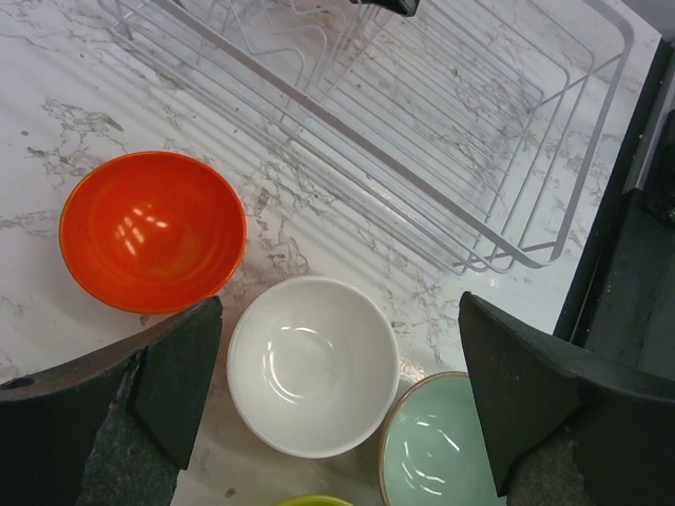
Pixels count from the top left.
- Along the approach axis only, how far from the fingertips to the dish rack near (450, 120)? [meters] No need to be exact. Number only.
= 0.32
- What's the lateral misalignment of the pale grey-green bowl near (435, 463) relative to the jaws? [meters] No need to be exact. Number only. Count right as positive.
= 0.07
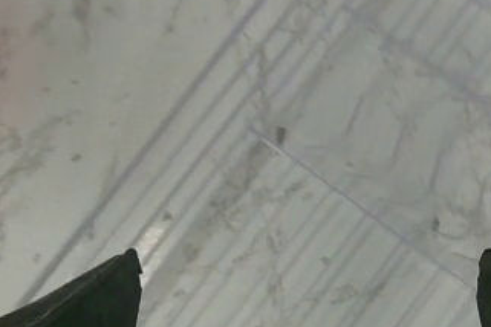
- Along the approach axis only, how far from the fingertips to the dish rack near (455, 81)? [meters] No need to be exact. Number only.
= 0.26
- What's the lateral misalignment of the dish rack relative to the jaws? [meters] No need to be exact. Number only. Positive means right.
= 0.11
